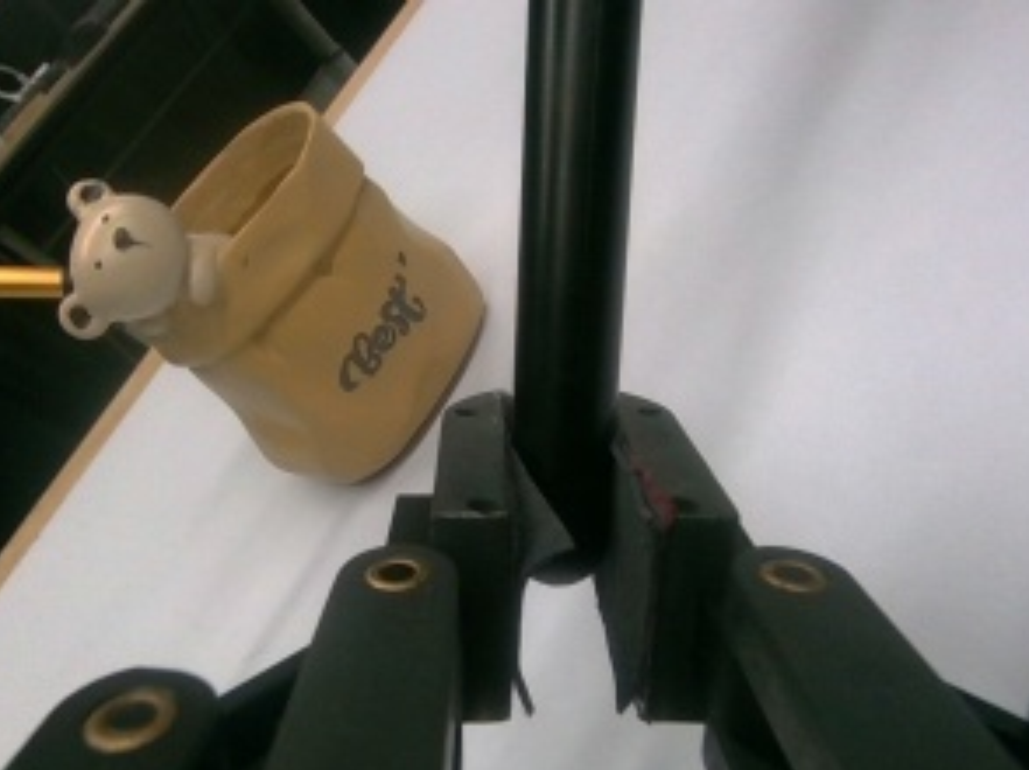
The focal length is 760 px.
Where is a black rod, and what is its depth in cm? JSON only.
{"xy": [561, 61], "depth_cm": 8.6}
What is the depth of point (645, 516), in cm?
7.9
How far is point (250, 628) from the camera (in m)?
0.23
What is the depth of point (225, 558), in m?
0.25
